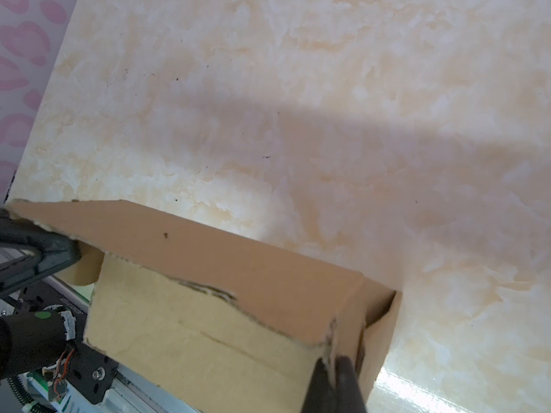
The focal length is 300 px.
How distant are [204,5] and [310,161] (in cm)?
25.3

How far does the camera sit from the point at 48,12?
59.5 centimetres

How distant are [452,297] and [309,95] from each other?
0.742 ft

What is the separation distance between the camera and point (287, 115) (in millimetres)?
318

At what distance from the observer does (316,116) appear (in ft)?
0.99

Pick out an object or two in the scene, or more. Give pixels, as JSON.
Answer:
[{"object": "box", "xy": [232, 270]}]

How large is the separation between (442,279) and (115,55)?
507mm

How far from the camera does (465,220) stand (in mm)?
220

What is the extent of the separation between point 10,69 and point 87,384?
1.646 ft

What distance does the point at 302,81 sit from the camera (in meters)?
0.31

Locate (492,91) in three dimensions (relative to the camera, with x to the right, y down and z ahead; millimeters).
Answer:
(184, -92, 220)

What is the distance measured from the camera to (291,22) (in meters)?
0.33

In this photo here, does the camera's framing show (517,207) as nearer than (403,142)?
Yes

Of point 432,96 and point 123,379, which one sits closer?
point 432,96

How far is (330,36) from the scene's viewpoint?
0.30m

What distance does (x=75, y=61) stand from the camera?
0.52 metres

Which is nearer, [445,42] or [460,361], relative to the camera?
[460,361]

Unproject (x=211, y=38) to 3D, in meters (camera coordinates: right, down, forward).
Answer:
(-0.075, -0.194, 0.386)
